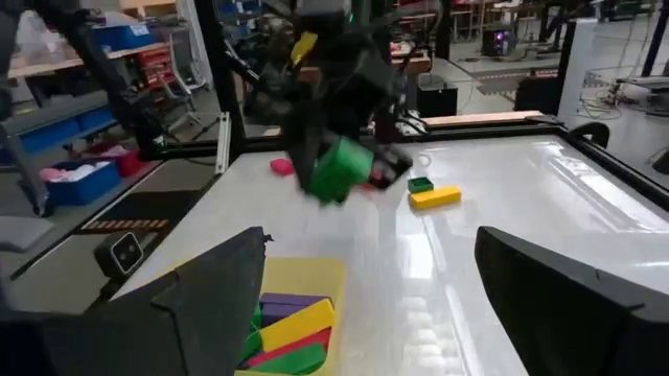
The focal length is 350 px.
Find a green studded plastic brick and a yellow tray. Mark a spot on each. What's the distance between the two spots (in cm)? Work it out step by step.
Green studded plastic brick: at (342, 170), depth ≈ 27.4 cm
Yellow tray: at (296, 276), depth ≈ 35.4 cm
Difference in the image plane ≈ 11.4 cm
Depth difference = 35.4 - 27.4 = 8.0 cm
Total distance = √(difference in the image plane² + depth difference²) = √(11.4² + 8.0²) = 13.9 cm
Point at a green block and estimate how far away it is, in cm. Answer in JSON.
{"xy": [298, 358], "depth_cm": 28.3}
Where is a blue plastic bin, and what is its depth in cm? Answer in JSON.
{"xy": [127, 37], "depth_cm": 313.2}
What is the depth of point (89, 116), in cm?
279.2
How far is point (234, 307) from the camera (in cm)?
8.5
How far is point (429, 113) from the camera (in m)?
2.54
